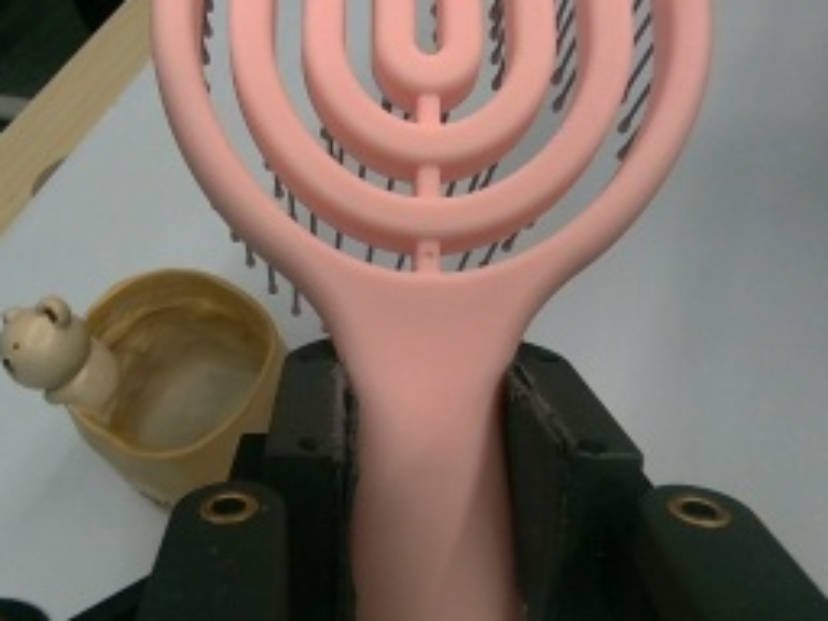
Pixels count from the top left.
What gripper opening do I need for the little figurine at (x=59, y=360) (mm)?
24 mm
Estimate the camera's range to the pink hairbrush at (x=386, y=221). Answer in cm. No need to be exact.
8 cm
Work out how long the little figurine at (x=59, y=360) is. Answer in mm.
41 mm
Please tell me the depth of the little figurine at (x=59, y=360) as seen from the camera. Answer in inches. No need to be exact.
8 in
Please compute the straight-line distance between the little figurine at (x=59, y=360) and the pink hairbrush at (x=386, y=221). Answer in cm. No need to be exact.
16 cm
